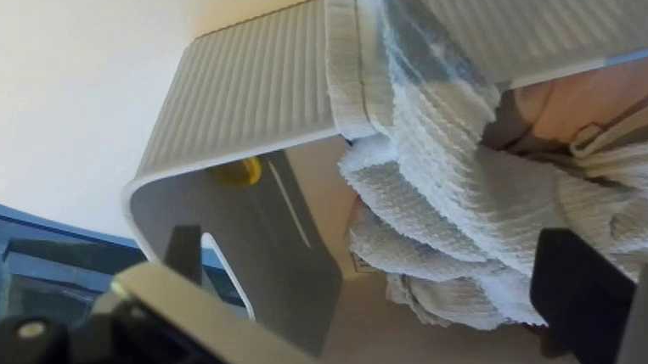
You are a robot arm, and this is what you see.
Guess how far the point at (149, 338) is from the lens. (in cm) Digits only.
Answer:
10.3
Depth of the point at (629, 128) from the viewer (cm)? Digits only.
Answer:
29.2
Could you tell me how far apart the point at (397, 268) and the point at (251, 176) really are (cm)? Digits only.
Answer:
11.5
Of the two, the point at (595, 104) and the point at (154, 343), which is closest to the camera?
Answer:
point at (154, 343)
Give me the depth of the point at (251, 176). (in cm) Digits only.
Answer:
41.8
